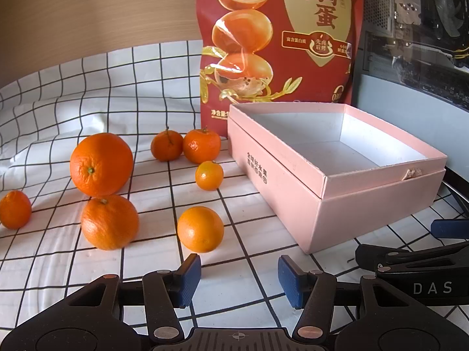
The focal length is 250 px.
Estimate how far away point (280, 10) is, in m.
0.27
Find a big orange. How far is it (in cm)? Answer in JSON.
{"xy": [102, 162], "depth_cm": 20.6}
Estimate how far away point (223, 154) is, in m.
0.33
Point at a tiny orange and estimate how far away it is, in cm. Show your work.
Location: (208, 174)
Opposite edges: (203, 189), (214, 162)
Apparent size = sqrt((214 - 203)^2 + (189 - 162)^2) = 29 px
Actual size ≈ 3.0 cm
Depth = focal length * actual size / apparent size = 250 * 3.0 / 29 = 25.9 cm
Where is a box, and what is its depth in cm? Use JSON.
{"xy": [377, 168], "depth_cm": 15.8}
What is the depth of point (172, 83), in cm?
38.4
